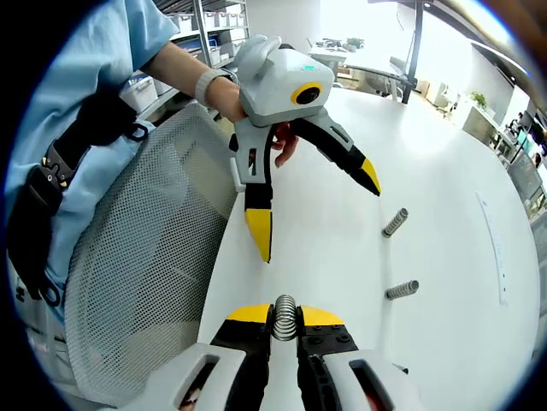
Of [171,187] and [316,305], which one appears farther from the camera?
[171,187]

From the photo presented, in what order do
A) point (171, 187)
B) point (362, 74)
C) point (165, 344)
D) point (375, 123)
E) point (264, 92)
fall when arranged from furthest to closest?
1. point (362, 74)
2. point (375, 123)
3. point (171, 187)
4. point (165, 344)
5. point (264, 92)

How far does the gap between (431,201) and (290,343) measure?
1.102 ft

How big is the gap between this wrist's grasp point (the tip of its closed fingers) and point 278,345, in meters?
0.096

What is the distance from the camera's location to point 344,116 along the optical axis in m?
0.409

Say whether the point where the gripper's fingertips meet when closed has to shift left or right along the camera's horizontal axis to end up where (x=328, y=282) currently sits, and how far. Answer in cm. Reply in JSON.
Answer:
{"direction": "right", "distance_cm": 5.4}

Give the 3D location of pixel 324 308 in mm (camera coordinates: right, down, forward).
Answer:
(50, 107, 191)

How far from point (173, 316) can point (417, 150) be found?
0.587m

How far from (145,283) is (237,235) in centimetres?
14.5

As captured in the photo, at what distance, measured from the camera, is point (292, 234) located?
244 mm

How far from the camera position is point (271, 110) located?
5.06 inches

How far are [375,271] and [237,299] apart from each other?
18.0 centimetres

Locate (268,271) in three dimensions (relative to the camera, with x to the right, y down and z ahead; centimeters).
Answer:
(-1.6, 6.7, 21.9)

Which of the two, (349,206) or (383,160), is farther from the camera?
(383,160)

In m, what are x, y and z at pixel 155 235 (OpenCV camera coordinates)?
(-0.166, 0.023, 0.196)

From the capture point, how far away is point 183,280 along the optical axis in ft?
0.714

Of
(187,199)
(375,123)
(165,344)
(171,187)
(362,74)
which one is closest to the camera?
(165,344)

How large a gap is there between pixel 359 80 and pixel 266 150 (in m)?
3.542

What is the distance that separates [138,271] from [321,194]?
0.283m

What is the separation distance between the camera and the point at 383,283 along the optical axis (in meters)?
0.198

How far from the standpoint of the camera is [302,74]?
0.332 ft

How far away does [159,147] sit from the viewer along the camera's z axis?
0.196 metres

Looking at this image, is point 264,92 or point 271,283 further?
point 271,283

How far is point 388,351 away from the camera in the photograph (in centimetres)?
15.0

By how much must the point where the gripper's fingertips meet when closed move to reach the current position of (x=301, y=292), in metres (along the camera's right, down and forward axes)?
(0.020, 0.027, 0.078)

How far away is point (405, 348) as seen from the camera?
0.147m

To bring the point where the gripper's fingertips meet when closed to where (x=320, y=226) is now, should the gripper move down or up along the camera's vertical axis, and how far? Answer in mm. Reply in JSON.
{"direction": "up", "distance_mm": 50}
